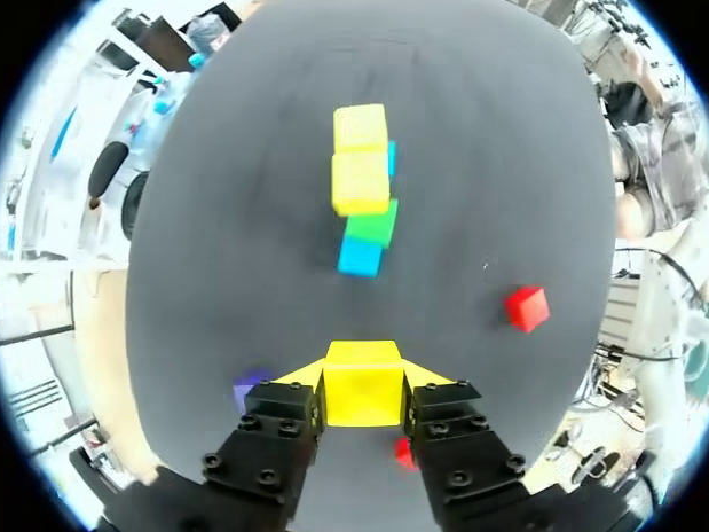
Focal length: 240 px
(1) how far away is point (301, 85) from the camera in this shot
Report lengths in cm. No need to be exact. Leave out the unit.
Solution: 23
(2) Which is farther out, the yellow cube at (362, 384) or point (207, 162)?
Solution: point (207, 162)
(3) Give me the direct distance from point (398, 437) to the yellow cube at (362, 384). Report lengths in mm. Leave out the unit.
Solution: 186
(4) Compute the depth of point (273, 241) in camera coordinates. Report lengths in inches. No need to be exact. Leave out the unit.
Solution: 9
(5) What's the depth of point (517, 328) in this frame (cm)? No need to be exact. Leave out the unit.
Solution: 20
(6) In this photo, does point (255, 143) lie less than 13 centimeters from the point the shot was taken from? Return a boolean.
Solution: false
